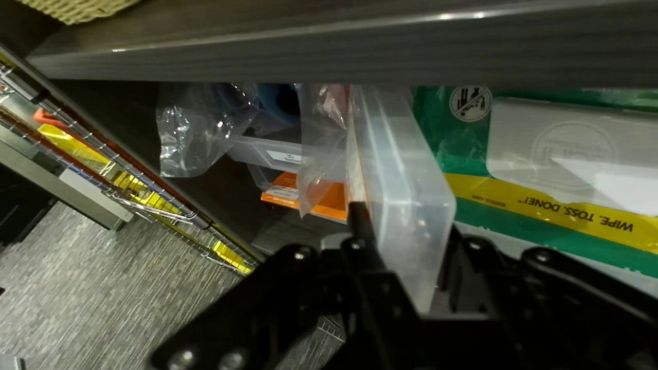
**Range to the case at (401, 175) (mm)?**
138 mm

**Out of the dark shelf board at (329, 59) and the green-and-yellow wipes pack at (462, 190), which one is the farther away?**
the green-and-yellow wipes pack

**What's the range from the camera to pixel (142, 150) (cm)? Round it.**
46 cm

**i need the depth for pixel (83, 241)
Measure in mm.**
3428 mm

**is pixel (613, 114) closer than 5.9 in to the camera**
no

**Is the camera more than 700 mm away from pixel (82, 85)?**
no

